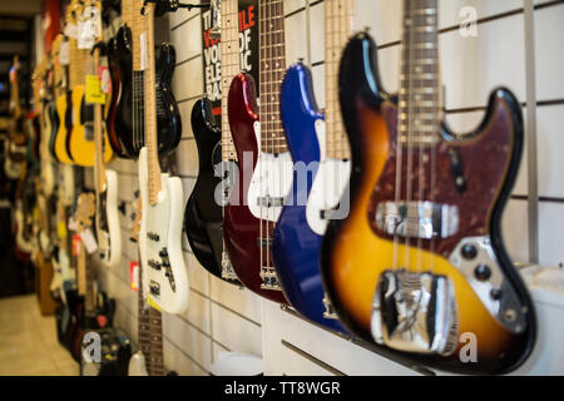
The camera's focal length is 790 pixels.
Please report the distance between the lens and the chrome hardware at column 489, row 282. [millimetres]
996mm.
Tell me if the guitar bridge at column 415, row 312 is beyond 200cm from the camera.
No.
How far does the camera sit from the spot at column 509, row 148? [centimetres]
97.2cm.
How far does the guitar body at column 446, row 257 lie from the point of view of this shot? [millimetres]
1012mm.
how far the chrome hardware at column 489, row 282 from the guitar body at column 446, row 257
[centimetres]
6.1cm.
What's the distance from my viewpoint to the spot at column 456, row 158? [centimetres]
99.9cm.
